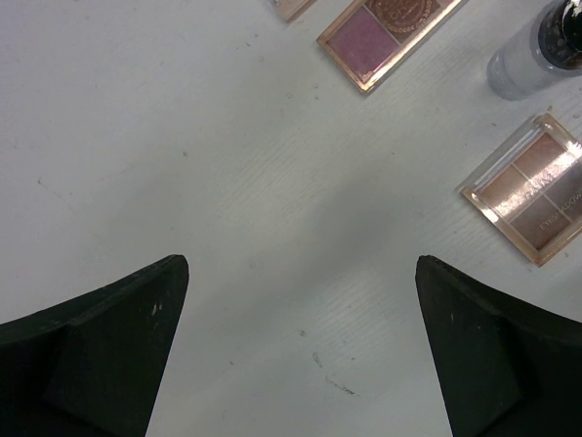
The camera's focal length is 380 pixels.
1. If I slice the image with a vertical cut through the gripper, which piece, right or left, would contain the bottle near <578, 30>?
Right.
2. If you had to point to where the brown palette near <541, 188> is, would you point left or right of centre?
Right.
3. Which side of the brown palette do I nudge, left or right, so it ends up farther from the middle of the image?
Left.
4. Ranked by vertical place in the image, with rank 1 nearest the top edge, which of the brown palette or the bottle near <578, 30> has the lower-numbered rank?
The bottle.
5. If the camera were focused on the brown palette, would switching to the bottle near <578, 30> mean focusing farther away?
No.
